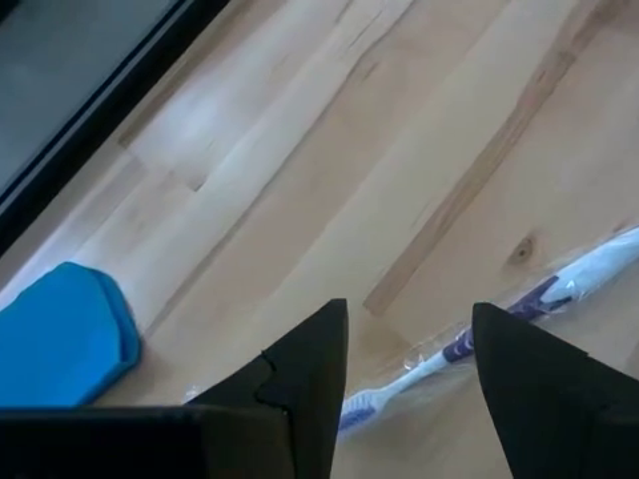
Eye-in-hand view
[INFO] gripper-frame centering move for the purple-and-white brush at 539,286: 6.4 centimetres to the right, 2.7 centimetres down.
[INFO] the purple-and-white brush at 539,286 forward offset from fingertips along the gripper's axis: 7.5 centimetres.
